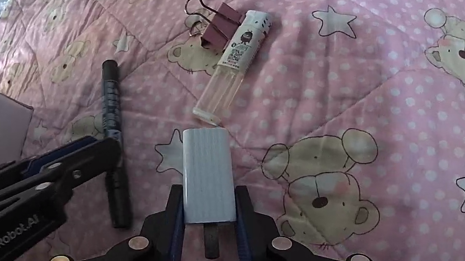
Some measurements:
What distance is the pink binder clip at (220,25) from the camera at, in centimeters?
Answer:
16.6 centimeters
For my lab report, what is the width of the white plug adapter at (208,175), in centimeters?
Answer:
2.0 centimeters
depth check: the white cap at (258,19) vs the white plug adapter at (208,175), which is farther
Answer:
the white cap
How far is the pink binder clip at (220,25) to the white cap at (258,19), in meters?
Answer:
0.025 meters
